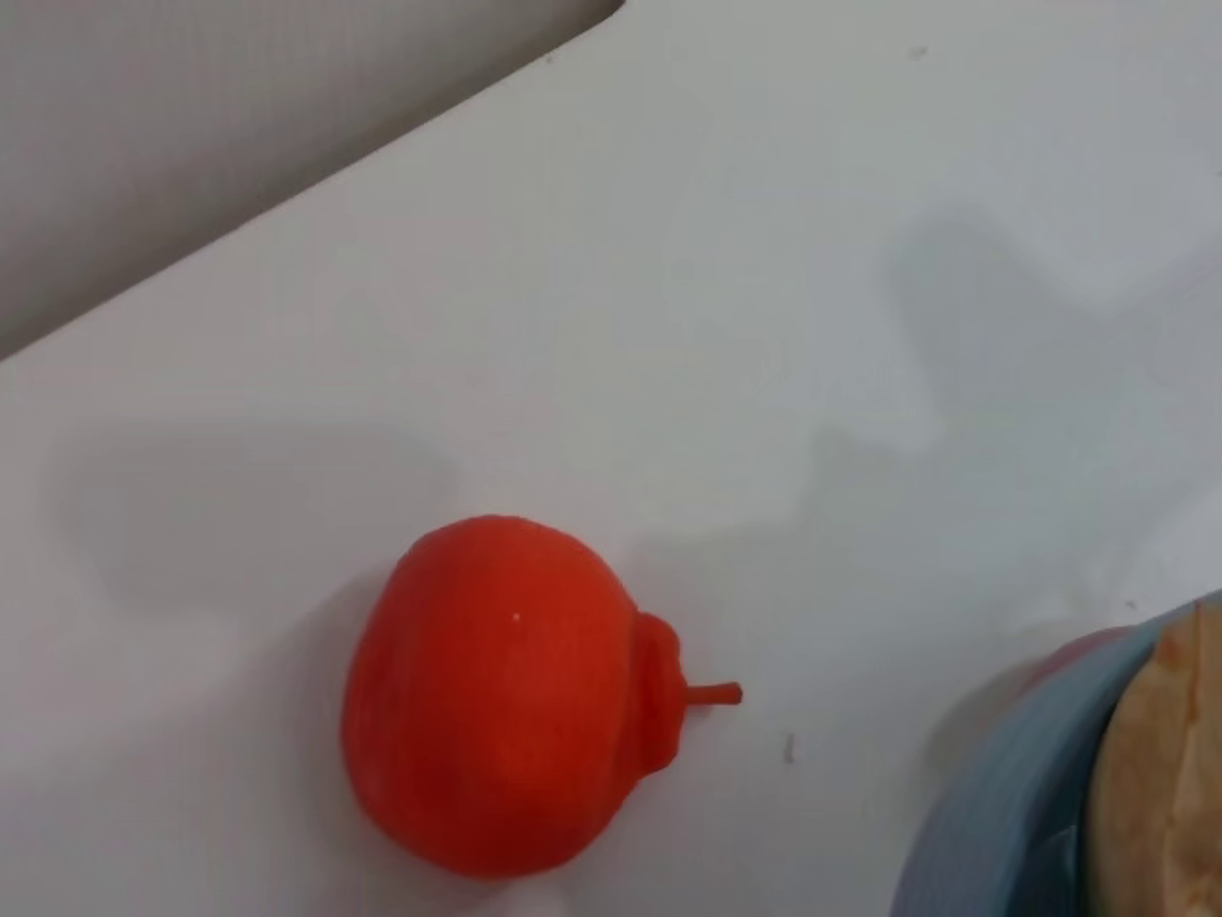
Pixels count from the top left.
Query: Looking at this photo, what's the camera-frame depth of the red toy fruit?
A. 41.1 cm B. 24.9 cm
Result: B
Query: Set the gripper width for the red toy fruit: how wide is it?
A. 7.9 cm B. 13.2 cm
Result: A
